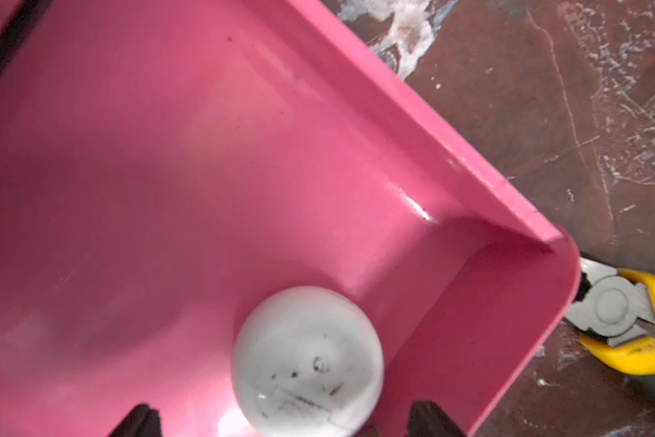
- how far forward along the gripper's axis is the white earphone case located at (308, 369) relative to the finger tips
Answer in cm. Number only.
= 1.7
